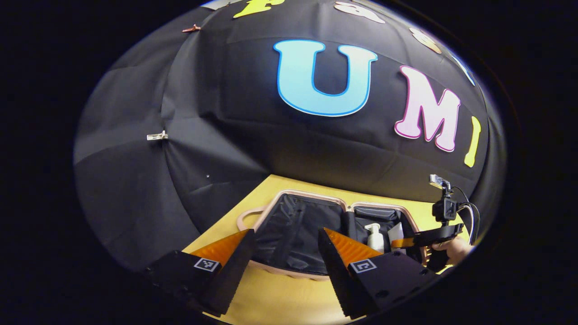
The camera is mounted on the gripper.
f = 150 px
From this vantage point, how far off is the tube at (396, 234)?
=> 30.4 cm
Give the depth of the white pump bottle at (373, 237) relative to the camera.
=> 29.3 cm
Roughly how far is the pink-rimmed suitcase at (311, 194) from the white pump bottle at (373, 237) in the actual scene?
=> 25.9 cm
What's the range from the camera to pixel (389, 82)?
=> 30.5 cm
